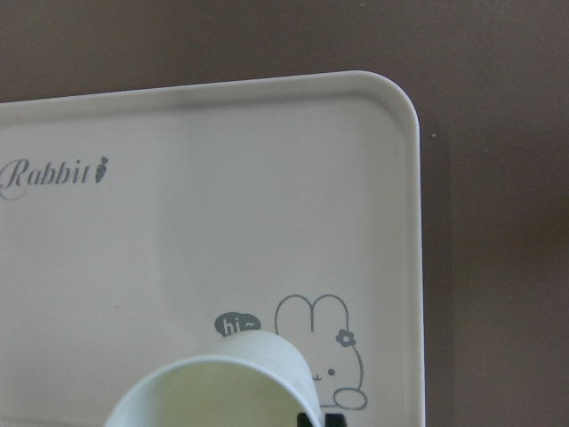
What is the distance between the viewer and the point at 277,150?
24.0 cm

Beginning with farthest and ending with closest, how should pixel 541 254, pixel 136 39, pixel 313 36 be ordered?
pixel 136 39
pixel 313 36
pixel 541 254

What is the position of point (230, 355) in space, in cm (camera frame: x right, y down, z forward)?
(-2.4, 6.3, 18.1)

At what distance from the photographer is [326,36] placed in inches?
9.33

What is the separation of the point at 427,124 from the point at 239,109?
108 mm

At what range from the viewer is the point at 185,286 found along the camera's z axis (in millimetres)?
251

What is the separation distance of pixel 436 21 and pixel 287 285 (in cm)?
16.8

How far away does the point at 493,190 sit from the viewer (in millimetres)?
217

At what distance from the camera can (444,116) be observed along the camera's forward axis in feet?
0.730

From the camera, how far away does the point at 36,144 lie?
0.276 meters

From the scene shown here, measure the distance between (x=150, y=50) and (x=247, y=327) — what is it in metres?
0.183

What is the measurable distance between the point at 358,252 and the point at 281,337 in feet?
0.216

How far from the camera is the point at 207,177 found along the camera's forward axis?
0.249 metres

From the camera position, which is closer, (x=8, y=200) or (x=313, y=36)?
(x=313, y=36)

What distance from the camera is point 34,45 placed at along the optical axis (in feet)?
0.918

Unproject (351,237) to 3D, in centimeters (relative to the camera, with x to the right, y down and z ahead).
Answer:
(3.7, 1.4, 23.0)

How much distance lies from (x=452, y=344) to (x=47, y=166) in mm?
273

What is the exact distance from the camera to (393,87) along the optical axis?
0.220m

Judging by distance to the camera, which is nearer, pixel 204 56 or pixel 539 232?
pixel 539 232

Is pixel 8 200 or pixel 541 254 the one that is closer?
pixel 541 254

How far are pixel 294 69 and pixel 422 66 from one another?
0.072 meters

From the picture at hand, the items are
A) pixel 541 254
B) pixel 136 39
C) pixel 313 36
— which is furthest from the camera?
pixel 136 39

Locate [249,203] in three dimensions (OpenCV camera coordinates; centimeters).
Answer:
(-2.1, -0.5, 24.3)
